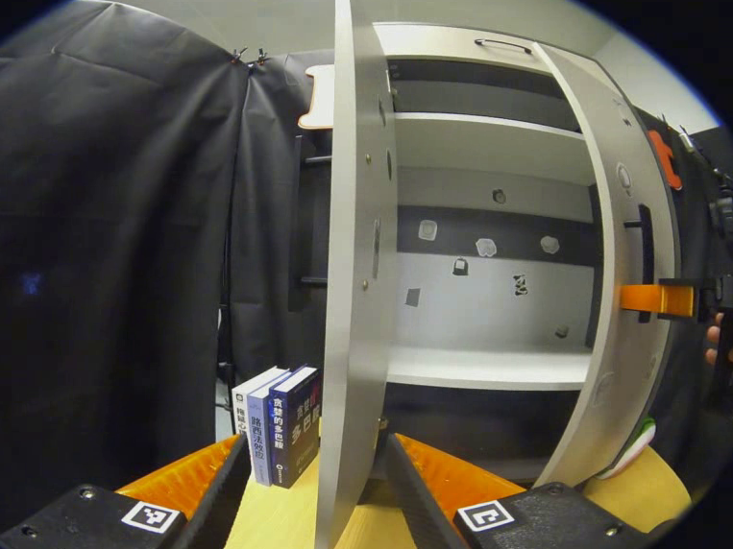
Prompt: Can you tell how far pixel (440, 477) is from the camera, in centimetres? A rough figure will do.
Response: Around 9 centimetres

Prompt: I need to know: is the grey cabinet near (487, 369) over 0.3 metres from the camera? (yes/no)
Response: Yes

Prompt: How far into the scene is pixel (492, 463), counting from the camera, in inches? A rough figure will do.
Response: Around 16 inches

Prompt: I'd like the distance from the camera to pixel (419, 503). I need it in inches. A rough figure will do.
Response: Around 3 inches

